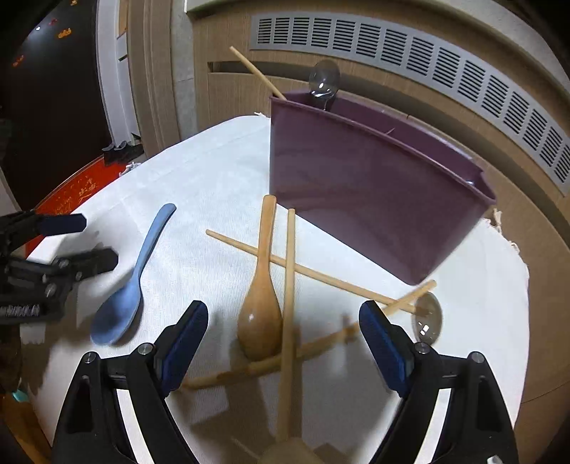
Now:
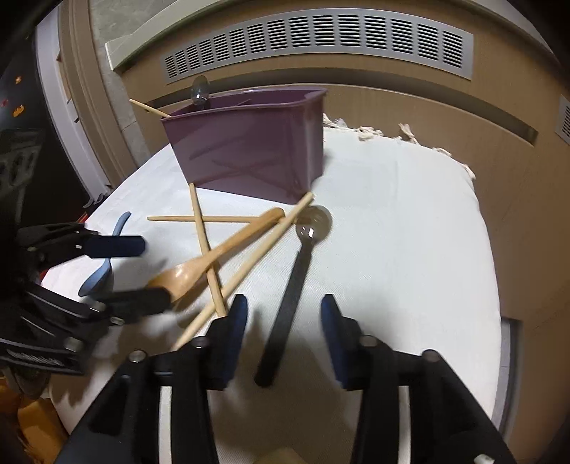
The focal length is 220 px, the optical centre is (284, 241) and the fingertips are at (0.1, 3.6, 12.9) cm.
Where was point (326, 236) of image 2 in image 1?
[437, 338]
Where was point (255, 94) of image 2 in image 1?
[407, 127]
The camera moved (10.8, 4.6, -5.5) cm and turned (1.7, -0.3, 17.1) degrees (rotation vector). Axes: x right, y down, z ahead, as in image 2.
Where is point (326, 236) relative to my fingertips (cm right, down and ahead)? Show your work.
In image 1: (437, 338)
Lens distortion: too large to triangulate
Estimated depth ~ 19.0 cm
Right of the camera = (x - centre x) * depth / focal length = (326 - 284) * 19.0 / 220 = 3.6 cm
Down from the camera = (y - centre y) * depth / focal length = (236 - 241) * 19.0 / 220 = -0.4 cm
From the fingertips = (right, down, depth) - fingertips = (3.6, -0.4, 19.0) - (0.1, 3.6, 12.9) = (3.5, -4.0, 6.1) cm
Between the fingers? no
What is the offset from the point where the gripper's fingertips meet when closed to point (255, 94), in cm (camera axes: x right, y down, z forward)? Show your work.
In image 1: (407, 127)
Lens distortion: too large to triangulate
Estimated depth ~ 21.5 cm
Right of the camera ~ -3.4 cm
Down from the camera ~ -17.2 cm
From the fingertips = (right, down, depth) - fingertips = (-3.4, -17.2, 21.5) - (0.1, 3.6, 12.9) = (-3.5, -20.8, 8.6) cm
Between the fingers? no
